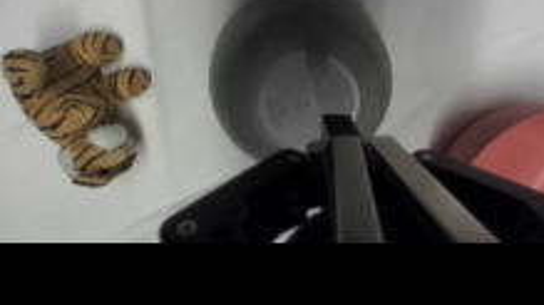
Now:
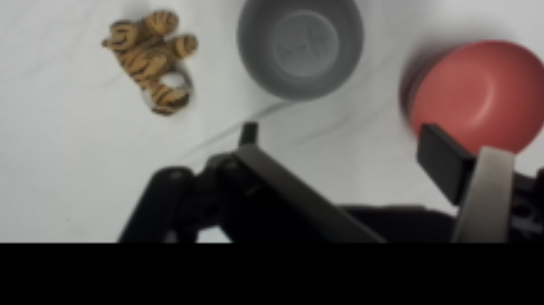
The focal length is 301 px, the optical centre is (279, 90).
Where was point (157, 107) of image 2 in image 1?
[81, 178]
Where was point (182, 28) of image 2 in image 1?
[128, 57]
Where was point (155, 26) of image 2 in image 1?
[84, 54]
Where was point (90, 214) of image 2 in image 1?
out of view
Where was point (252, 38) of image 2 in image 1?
[229, 85]
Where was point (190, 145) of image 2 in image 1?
[137, 215]
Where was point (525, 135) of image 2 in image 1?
out of view
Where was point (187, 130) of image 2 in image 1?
[134, 195]
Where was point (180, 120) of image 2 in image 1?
[123, 182]
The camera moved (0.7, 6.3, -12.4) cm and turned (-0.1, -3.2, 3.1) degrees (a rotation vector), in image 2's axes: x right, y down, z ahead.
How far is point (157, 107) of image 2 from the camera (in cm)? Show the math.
In image 1: (81, 178)
Lens distortion: small
With the camera's turn undone = (81, 178) rotated by (0.1, 3.2, -3.1) degrees = (109, 184)
Shift in y = 184 - 107 = 77 px
Pixels from centre = 184 - 90 = 94 px
Depth = (focal length * move down - pixels from centre * move ahead) / shift = (301 * 6.3 - 94 * (-12.4)) / 77 = (1896.3 - (-1165.6)) / 77 = 3061.9 / 77 = 39.8 cm
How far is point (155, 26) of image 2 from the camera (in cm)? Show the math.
In image 1: (84, 54)
Lens distortion: small
With the camera's turn undone = (84, 54) rotated by (0.1, 3.2, -3.1) degrees = (105, 64)
Shift in x = 105 - 155 = -50 px
Pixels from centre = 105 - 279 = -174 px
Depth = (focal length * move right - pixels from centre * move ahead) / shift = (301 * 0.7 - (-174) * (-12.4)) / (-50) = (210.7 - 2157.6) / (-50) = -1946.9 / (-50) = 38.9 cm
